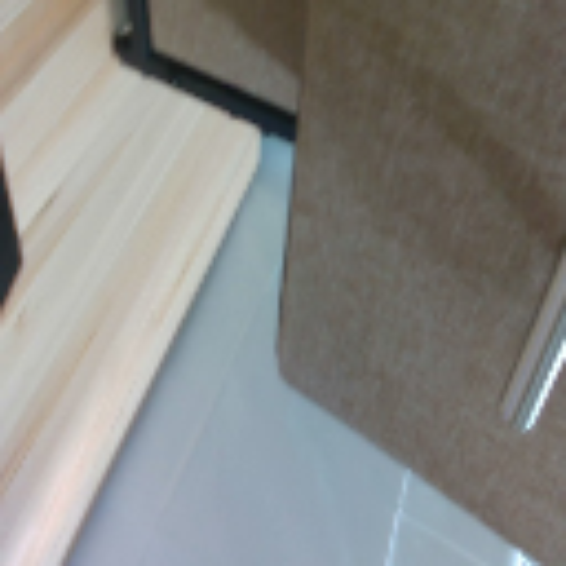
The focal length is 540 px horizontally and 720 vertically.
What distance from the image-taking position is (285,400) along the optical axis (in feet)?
2.110

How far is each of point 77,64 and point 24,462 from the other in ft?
0.807

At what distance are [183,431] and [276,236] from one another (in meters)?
0.225

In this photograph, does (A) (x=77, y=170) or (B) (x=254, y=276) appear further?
(B) (x=254, y=276)

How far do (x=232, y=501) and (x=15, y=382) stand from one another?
26.4cm

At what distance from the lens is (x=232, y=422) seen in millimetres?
635

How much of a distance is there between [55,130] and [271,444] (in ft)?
1.156

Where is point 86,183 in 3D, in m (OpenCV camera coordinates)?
(-0.161, -0.060, 0.448)

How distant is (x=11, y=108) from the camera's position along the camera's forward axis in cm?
36.4

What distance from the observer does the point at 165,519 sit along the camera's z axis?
0.595 m

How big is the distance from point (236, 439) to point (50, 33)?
14.91 inches

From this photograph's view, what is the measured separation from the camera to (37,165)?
1.298 feet

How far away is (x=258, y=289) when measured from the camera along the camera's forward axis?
0.696 m

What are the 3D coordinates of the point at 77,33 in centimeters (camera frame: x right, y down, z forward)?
(-15.0, -13.5, 40.1)

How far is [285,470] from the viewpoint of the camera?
0.618 meters

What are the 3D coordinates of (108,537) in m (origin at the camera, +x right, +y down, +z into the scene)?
(-0.185, 0.202, 0.582)

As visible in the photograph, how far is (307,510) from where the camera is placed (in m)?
0.603

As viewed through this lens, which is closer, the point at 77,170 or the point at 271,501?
the point at 77,170

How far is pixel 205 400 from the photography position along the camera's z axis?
642mm

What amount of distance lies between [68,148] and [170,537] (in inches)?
13.03

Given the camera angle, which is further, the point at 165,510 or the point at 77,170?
the point at 165,510
